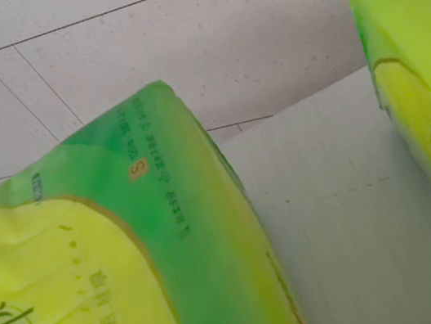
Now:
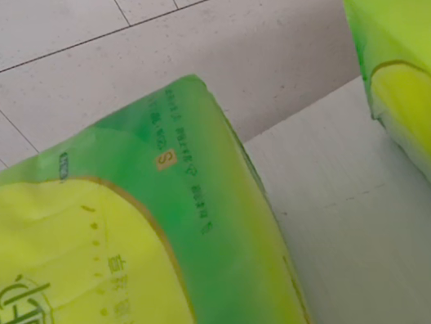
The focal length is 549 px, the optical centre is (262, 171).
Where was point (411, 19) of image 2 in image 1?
[406, 18]
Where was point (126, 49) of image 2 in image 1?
[157, 17]
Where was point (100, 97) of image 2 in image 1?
[133, 63]
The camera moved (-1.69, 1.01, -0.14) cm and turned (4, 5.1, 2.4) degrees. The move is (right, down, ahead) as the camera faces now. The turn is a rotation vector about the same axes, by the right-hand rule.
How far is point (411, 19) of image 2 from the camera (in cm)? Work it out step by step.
Match in image 1: (406, 18)
Lens distortion: small, but non-square pixels can throw off triangulation
Depth: about 14.5 cm
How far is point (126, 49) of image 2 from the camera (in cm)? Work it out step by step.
Match in image 1: (157, 17)
Lens distortion: small, but non-square pixels can throw off triangulation
Depth: about 39.9 cm
